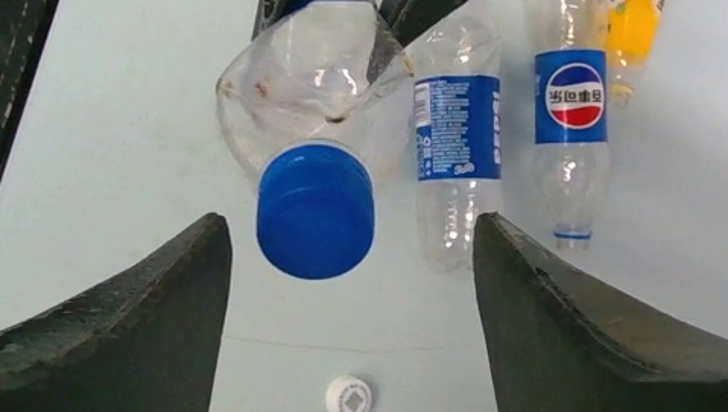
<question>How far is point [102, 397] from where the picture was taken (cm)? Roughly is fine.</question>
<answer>8 cm</answer>
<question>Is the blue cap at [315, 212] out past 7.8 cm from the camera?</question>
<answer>yep</answer>
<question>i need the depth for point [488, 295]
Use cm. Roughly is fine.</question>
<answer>13 cm</answer>
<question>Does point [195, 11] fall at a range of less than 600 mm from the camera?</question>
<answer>yep</answer>
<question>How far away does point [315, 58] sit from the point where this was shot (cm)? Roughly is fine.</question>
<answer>20 cm</answer>
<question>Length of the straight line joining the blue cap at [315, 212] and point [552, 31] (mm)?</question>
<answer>443 mm</answer>
